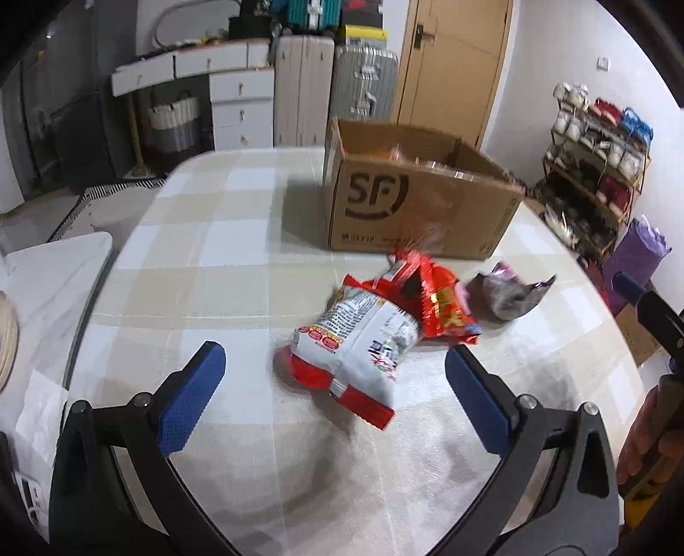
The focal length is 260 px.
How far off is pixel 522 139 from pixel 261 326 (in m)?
2.54

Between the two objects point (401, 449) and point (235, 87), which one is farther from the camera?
point (235, 87)

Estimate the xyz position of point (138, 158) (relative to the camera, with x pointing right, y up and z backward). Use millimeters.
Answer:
(-1320, 763, -1309)

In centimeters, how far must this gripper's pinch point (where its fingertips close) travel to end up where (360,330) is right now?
5.1

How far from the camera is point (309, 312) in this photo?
0.787ft

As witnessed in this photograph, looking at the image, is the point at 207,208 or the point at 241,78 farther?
the point at 241,78

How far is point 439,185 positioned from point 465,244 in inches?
3.59

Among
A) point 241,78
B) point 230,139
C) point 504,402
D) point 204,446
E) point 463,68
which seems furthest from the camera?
point 463,68

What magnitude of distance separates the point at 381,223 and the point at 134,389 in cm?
28.4

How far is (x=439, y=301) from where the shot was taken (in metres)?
0.19

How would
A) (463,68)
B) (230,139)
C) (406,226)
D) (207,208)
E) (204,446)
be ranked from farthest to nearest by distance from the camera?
(463,68), (230,139), (207,208), (406,226), (204,446)

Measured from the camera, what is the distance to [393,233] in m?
0.27

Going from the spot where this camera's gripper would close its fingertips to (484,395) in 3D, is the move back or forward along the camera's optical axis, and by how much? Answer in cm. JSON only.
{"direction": "back", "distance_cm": 6.0}

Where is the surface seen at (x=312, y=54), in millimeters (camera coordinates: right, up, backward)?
(-106, 1119, -1021)

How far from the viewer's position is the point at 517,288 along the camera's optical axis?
0.666 feet

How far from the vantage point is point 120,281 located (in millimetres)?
236

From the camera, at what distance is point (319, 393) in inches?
7.42

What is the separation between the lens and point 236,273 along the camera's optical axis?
0.866ft

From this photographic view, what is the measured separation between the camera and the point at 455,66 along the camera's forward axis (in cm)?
153.8

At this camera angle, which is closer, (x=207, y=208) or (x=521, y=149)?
(x=207, y=208)

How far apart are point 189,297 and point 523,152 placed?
8.306 feet

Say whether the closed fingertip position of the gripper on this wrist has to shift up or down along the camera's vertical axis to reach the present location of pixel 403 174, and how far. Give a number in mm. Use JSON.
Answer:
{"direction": "up", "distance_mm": 122}

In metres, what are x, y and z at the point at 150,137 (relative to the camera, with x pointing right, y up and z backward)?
(-1.197, 0.879, -1.252)

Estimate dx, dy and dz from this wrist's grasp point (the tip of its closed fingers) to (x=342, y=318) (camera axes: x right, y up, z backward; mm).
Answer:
(7, 2, -54)

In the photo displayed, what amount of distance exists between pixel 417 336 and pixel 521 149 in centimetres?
244.5

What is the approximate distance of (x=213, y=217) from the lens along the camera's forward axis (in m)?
0.33

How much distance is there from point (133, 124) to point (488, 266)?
6.260 ft
